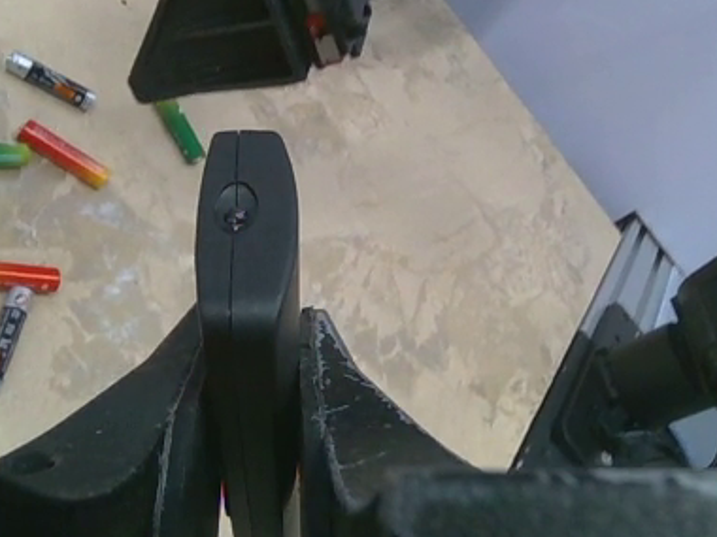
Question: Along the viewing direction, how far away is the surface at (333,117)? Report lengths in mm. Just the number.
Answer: 495

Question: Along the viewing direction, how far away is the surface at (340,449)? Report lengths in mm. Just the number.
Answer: 80

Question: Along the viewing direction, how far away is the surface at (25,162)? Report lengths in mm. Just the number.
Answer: 302

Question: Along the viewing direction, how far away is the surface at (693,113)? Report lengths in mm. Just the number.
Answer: 729

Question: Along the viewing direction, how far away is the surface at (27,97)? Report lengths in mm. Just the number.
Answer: 324

